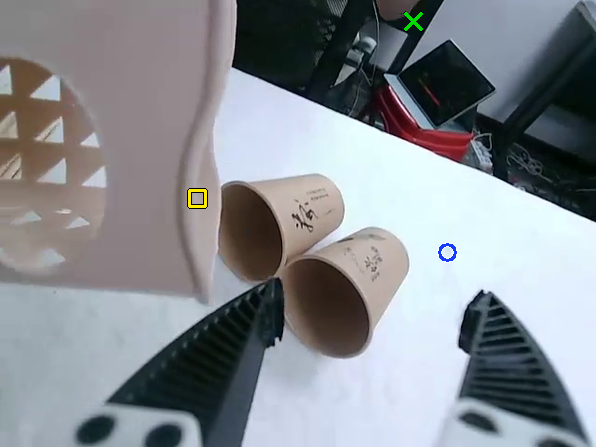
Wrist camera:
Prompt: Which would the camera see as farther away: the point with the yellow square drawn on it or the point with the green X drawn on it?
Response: point with the green X drawn on it

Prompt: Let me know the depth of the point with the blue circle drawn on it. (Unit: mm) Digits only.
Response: 412

